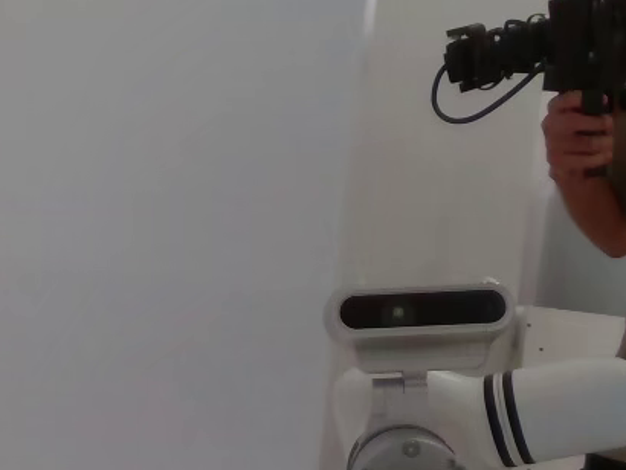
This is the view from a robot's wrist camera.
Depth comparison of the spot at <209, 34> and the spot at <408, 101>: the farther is the spot at <408, 101>.
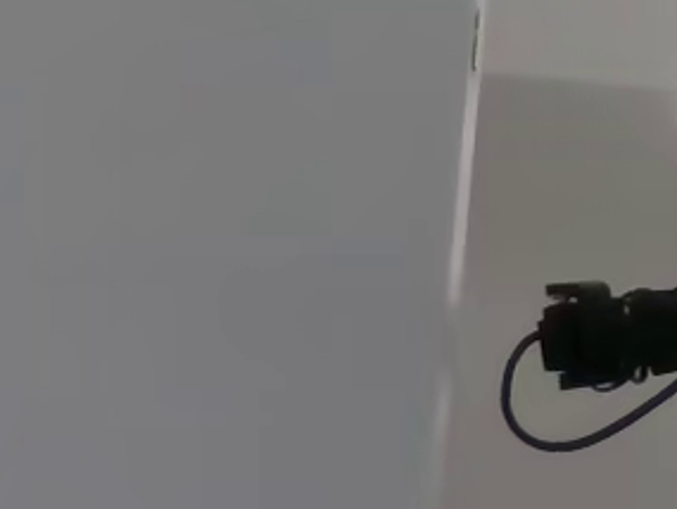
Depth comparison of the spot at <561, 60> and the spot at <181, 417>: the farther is the spot at <561, 60>.
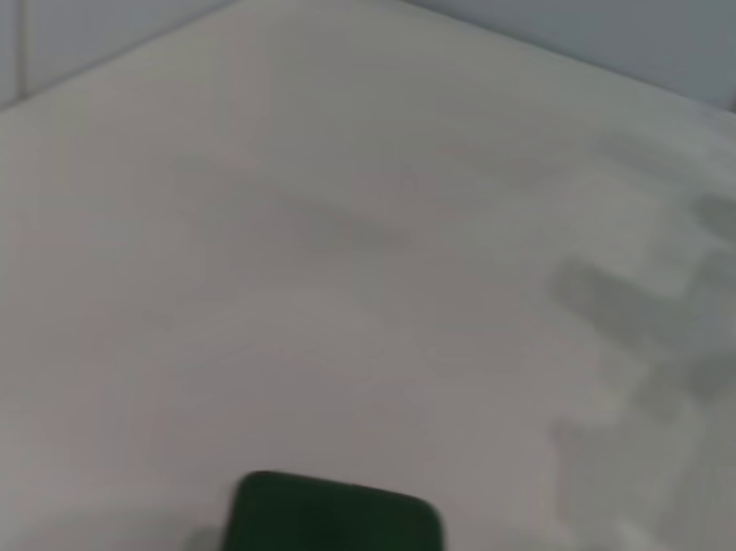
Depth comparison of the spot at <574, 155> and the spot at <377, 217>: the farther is the spot at <574, 155>.
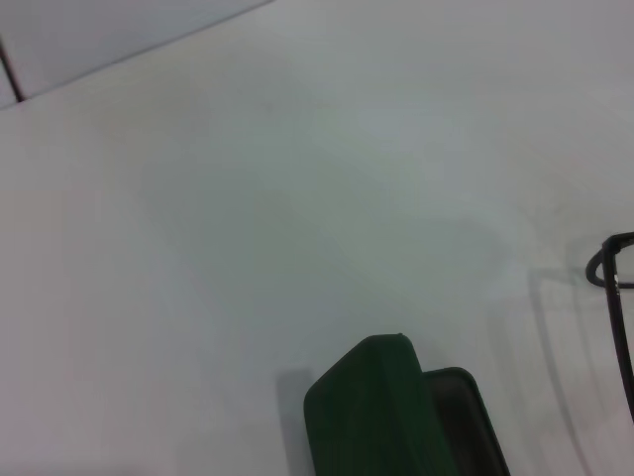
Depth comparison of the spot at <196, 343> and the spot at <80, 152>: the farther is the spot at <80, 152>.
